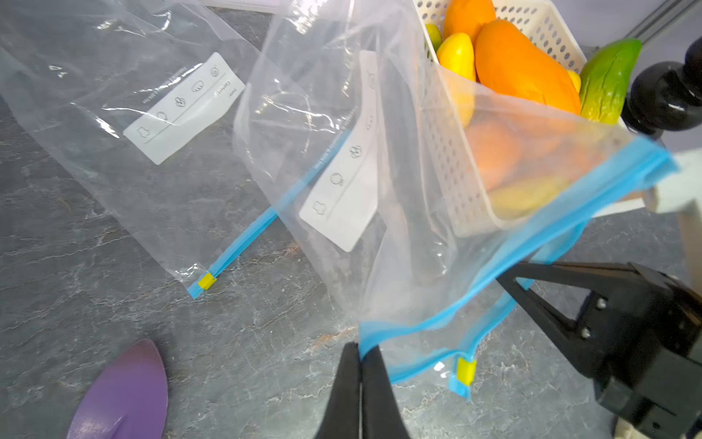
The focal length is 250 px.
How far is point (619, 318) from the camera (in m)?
0.14
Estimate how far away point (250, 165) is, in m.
0.31
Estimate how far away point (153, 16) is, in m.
0.35
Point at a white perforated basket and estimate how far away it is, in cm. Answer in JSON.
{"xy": [537, 19], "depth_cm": 41.5}
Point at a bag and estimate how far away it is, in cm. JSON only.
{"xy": [123, 78], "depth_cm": 31.5}
